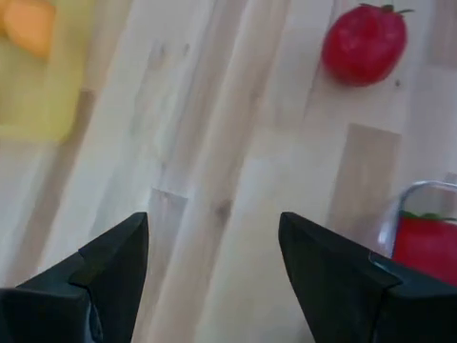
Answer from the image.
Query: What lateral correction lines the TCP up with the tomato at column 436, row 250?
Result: Roughly 163 mm to the right for the tomato at column 436, row 250.
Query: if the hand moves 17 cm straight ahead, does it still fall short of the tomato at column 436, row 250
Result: no
